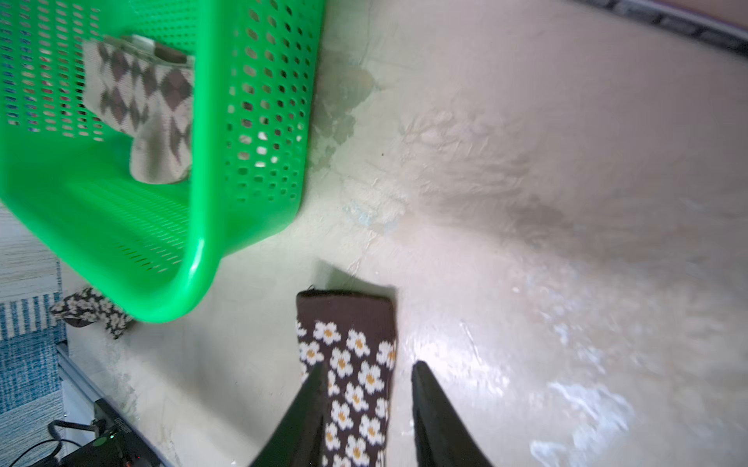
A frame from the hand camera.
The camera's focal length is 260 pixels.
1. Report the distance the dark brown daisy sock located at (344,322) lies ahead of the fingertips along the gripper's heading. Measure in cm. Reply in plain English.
The along-axis distance from the fingertips to the dark brown daisy sock located at (344,322) works out to 8.3 centimeters.
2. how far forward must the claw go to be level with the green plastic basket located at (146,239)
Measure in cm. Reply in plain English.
Moving straight along its axis, the tool tip reaches the level of the green plastic basket located at (146,239) after 10.2 centimeters.
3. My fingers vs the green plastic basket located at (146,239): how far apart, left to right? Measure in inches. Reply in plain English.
Relative to the jaws, the side-to-side position of the green plastic basket located at (146,239) is 6.3 inches to the left.
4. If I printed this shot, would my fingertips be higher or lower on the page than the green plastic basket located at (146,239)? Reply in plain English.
In the shot, the fingertips appear lower than the green plastic basket located at (146,239).
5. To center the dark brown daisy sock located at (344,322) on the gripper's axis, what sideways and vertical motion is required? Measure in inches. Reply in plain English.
The sideways and vertical offset from the gripper's axis to the dark brown daisy sock located at (344,322) is 0.8 inches to the left and 2.1 inches down.
